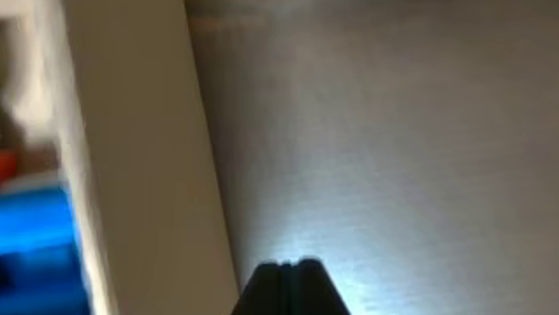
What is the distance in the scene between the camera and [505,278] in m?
0.209

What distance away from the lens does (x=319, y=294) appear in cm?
8.2

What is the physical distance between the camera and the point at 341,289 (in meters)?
0.217

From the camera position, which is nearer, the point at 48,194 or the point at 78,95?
the point at 78,95

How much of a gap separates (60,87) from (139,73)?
0.039 m

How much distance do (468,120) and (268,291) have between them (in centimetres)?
14.1

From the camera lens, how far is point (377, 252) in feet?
0.700

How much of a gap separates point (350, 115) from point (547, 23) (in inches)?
2.99

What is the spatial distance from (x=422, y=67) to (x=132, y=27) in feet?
0.342

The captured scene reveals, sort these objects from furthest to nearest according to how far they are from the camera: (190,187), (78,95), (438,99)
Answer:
(438,99), (190,187), (78,95)

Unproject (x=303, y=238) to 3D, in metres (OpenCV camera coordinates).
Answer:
(0.009, 0.029, 0.216)

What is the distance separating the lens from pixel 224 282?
0.650ft

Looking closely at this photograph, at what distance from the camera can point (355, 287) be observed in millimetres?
216

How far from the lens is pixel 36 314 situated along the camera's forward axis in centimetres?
20.7

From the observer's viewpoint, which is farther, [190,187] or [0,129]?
[0,129]

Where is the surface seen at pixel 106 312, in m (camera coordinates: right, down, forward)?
(-0.034, 0.030, 0.118)

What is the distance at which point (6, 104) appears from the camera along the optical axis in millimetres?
219

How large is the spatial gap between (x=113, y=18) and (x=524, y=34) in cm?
13.9

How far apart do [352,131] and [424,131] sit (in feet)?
0.084

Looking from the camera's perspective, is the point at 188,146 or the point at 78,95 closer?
the point at 78,95

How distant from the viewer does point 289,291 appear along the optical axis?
83mm

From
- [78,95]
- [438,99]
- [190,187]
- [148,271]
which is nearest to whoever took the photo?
[78,95]

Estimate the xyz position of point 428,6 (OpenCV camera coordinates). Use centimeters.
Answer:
(5.3, -5.4, 19.6)
